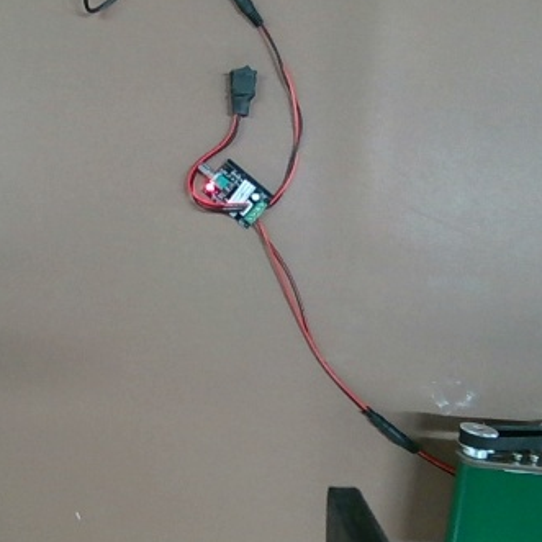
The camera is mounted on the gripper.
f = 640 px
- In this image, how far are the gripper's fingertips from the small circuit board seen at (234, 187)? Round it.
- 38 centimetres
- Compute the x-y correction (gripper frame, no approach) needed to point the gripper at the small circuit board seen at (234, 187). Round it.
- right: 5 centimetres, up: 9 centimetres
